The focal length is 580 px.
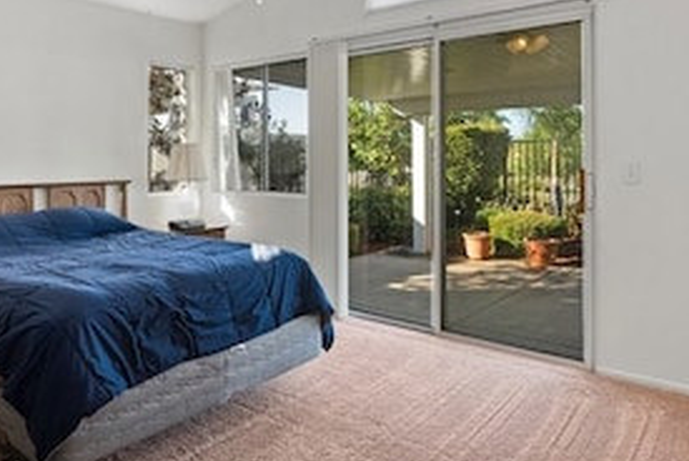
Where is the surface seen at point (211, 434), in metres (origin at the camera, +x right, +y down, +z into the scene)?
(-0.62, 0.88, 2.67)

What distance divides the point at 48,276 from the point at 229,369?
945 millimetres

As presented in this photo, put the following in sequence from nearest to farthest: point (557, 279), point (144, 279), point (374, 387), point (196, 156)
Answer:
point (144, 279) < point (374, 387) < point (557, 279) < point (196, 156)

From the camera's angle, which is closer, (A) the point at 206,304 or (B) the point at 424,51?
(A) the point at 206,304

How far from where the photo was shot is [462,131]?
13.1 feet

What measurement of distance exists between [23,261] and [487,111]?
2943 millimetres

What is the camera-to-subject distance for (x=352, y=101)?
14.7 feet

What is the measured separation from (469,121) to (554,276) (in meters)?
1.10

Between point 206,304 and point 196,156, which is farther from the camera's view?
point 196,156

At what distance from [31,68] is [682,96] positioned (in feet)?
13.8

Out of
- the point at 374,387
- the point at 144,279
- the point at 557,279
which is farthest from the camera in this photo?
the point at 557,279

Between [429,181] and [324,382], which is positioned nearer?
[324,382]

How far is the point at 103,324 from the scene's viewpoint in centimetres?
220

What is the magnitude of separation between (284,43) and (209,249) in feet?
7.02

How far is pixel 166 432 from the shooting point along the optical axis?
2.65 m

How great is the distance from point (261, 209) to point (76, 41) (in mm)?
2085

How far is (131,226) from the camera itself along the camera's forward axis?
414 centimetres

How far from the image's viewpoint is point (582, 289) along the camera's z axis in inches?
145

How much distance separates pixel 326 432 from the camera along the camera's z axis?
277cm

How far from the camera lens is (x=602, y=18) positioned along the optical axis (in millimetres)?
3313

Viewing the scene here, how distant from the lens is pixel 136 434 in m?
2.39

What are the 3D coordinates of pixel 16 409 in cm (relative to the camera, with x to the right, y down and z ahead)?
(-124, 66, 214)

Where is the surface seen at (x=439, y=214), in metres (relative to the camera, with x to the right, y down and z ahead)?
(0.60, -0.15, 4.10)
